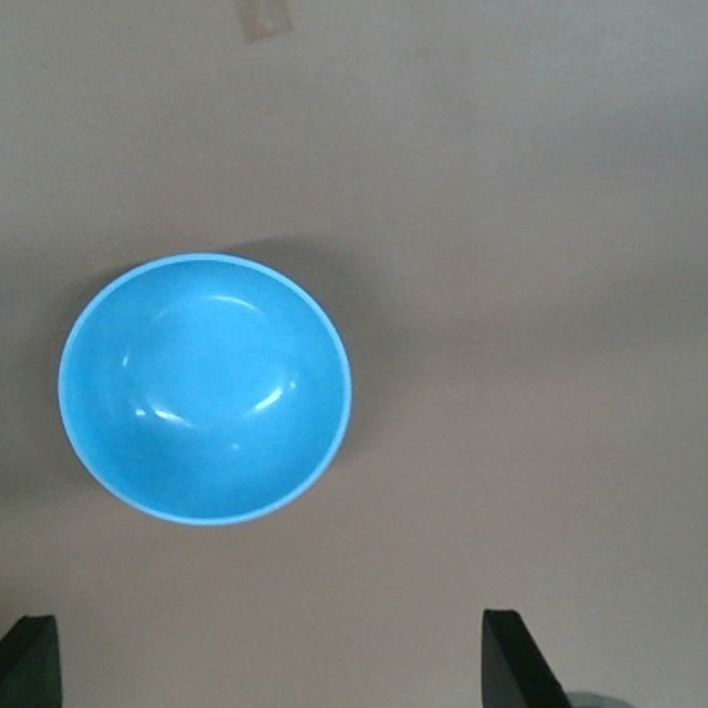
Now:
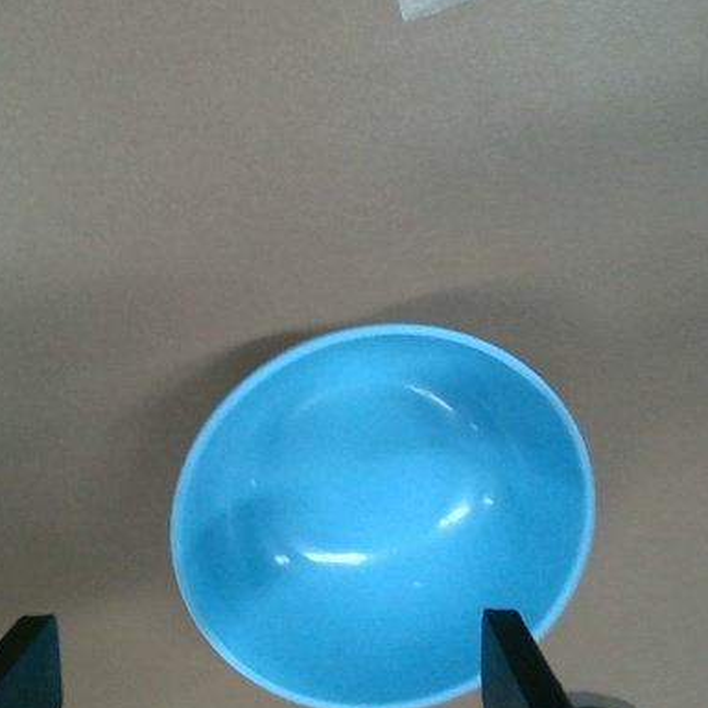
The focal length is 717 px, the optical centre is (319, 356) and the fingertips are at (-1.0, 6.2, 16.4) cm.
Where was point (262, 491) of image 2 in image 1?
[131, 370]
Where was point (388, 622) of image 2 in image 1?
[218, 469]
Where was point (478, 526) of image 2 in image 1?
[280, 409]
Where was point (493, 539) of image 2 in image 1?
[288, 418]
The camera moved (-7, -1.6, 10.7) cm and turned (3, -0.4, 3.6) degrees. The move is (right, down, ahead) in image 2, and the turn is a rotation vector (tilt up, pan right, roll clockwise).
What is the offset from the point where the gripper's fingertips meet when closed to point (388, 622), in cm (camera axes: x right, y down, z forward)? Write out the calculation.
Same point in image 1: (218, 469)
Lens distortion: small
Without the rotation = (218, 469) rotated by (-3, 0.4, -3.6) degrees = (231, 514)
Disparity in x = 231 − 388 = -157 px
Pixels from centre = 231 − 319 = -88 px
Depth = (focal length × move right − pixels from centre × move ahead) / disparity = (717 × (-7) − (-88) × 10.7) / (-157) = (-5019 − (-941.6)) / (-157) = -4077.4 / (-157) = 26.0 cm
Right of the camera = (x − centre x) × depth / focal length = (388 − 319) × 26.0 / 717 = 2.5 cm
Down from the camera = (y − centre y) × depth / focal length = (622 − 356) × 26.0 / 717 = 9.6 cm
From the fingertips = (right, down, depth) − fingertips = (2.5, 9.6, 26.0) − (-1.0, 6.2, 16.4) = (3.5, 3.4, 9.6) cm
Is that point where the fingertips would close? no
